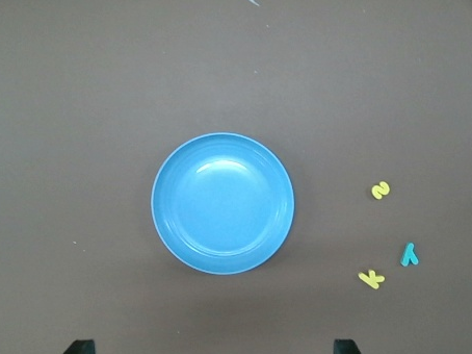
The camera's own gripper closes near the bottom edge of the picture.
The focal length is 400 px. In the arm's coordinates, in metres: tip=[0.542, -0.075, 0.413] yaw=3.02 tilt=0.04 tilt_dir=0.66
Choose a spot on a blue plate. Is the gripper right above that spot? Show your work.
Blue plate: at (223, 203)
Spot straight below the gripper: (242, 206)
Gap right in the picture ≈ -0.027 m
Gap up in the picture ≈ 0.005 m
Picture right, in the arm's axes = (cos(yaw), sin(yaw)) = (cos(3.02), sin(3.02)) = (-0.993, 0.121)
Picture up, in the arm's axes = (-sin(yaw), cos(yaw)) = (-0.121, -0.993)
Move = gap right × picture right + gap up × picture up = -0.027 × (-0.993, 0.121) + 0.005 × (-0.121, -0.993) = (0.026, -0.008) m
Goal = tip + move = (0.542, -0.075) + (0.026, -0.008) = (0.568, -0.083) m
Length of the move = √(0.026² + (-0.008)²) = 0.027 m
Lined up (within 0.02 m)? 0.027 ≥ 0.02, so no
